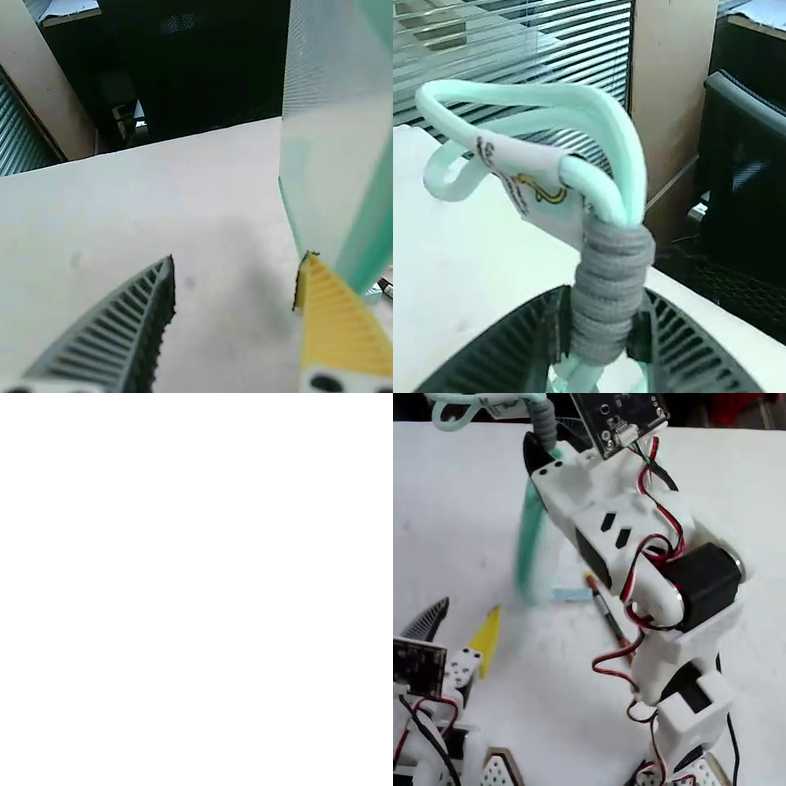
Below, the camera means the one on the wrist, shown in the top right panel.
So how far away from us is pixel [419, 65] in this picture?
Somewhere near 788 mm.
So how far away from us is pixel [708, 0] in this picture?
Somewhere near 1264 mm.
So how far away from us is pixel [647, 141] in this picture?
Somewhere near 1356 mm.
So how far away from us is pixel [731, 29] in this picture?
Somewhere near 1462 mm.
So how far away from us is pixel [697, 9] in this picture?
Somewhere near 1237 mm.
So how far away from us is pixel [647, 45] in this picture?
Somewhere near 1122 mm.
